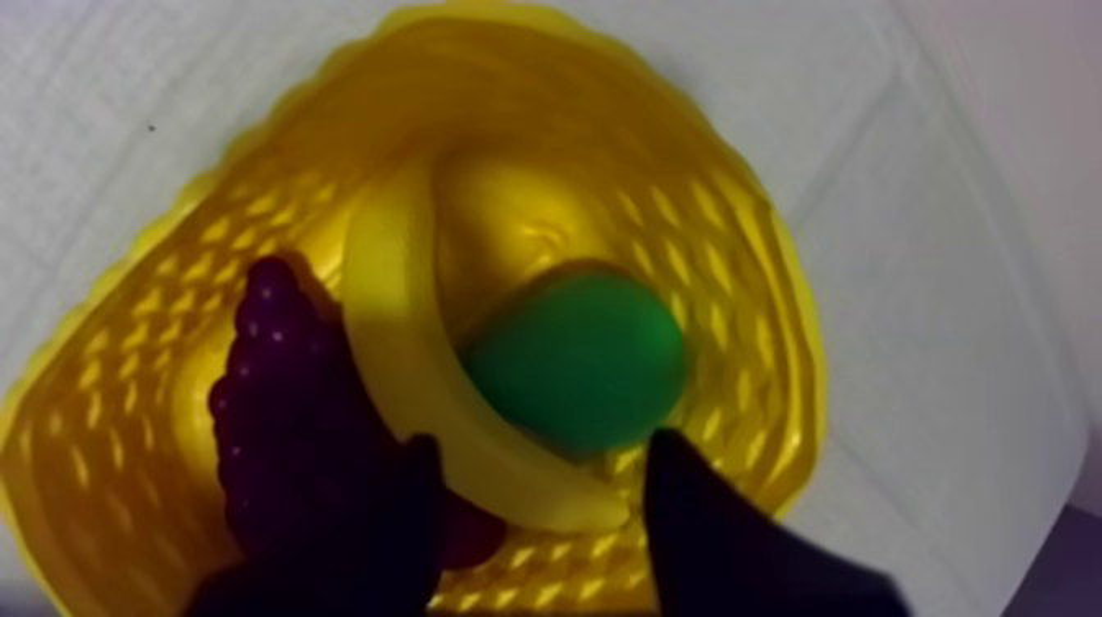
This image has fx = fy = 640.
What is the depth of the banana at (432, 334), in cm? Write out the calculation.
Physical size ≈ 12.0 cm
Endpoints: (360, 206), (542, 529)
Size in the image = √((542 - 360)² + (529 - 206)²) = 371 px
Distance = focal length × physical size / size in the image = 640 × 12.0 / 371 = 20.7 cm
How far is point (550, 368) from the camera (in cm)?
20.2
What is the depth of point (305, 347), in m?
0.18
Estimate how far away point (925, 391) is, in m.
0.33
